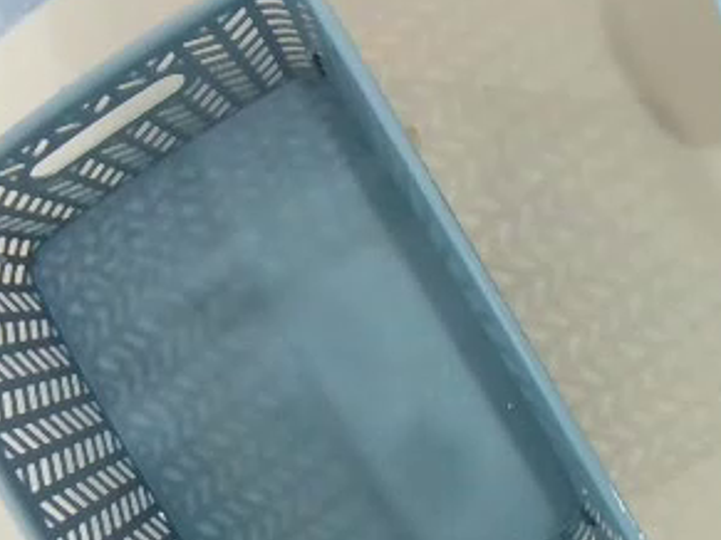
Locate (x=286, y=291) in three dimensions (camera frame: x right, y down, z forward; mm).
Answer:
(-39, 11, 467)

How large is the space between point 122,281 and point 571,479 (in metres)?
0.262

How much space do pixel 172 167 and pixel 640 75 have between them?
254 millimetres

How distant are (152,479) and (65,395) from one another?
0.069 meters

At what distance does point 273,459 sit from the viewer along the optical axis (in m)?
0.467

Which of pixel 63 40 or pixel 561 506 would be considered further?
pixel 63 40

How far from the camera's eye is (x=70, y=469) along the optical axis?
0.411m

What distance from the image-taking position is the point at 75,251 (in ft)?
1.574

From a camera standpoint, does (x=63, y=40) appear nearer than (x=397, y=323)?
No

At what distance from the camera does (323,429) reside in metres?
0.464

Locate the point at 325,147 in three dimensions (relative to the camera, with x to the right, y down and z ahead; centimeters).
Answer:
(-1.9, -6.4, 46.5)

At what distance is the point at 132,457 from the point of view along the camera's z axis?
47.6 centimetres

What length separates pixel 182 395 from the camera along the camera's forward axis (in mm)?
473

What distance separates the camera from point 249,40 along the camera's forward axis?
397 mm

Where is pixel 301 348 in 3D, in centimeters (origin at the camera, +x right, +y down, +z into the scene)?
(-3.1, 4.0, 46.6)

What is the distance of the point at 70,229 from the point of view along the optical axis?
480 mm

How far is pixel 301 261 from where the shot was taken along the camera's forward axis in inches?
18.34

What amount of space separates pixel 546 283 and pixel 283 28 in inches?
7.32

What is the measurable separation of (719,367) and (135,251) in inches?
12.59

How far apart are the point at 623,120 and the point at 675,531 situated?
0.224 metres
